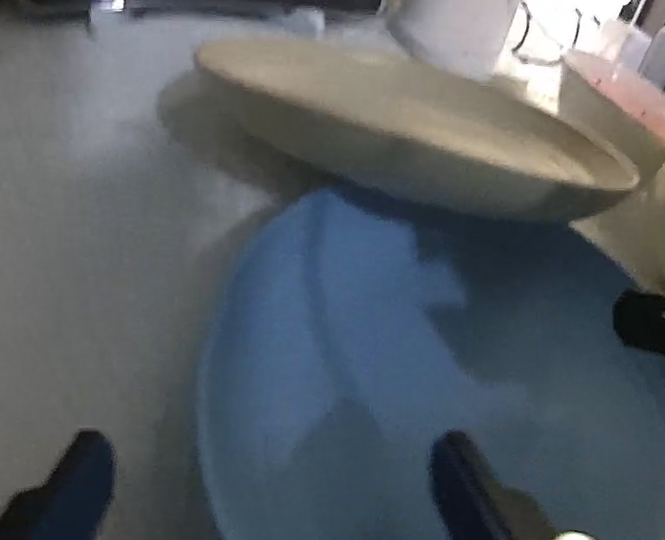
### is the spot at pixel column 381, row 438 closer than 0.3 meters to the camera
Yes.

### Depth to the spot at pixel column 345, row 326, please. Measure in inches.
Close to 6.4 inches.

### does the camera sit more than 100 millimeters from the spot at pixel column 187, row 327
Yes.

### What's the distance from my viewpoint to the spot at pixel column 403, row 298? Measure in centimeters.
Roughly 17.7 centimeters.

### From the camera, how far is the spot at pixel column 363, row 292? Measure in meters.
That's 0.171 meters.

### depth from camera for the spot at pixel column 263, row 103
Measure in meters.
Its depth is about 0.159 meters.

